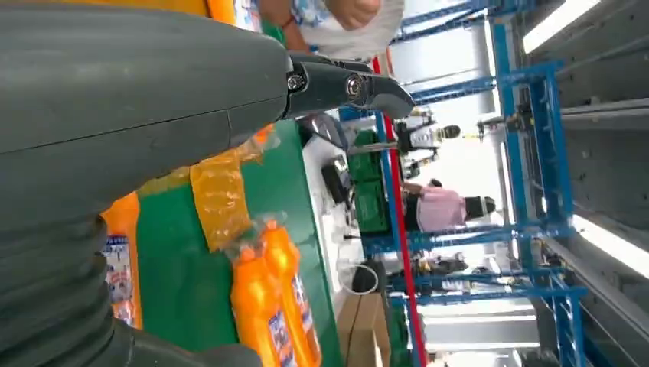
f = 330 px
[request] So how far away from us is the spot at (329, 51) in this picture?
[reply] Approximately 93.6 cm.
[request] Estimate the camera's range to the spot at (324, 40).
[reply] Somewhere near 90.3 cm.
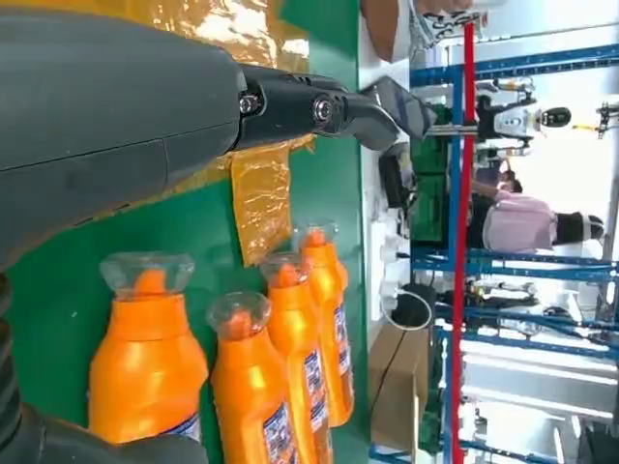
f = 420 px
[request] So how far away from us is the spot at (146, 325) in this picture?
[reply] Approximately 27.7 cm.
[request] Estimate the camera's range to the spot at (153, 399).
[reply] Somewhere near 26.8 cm.
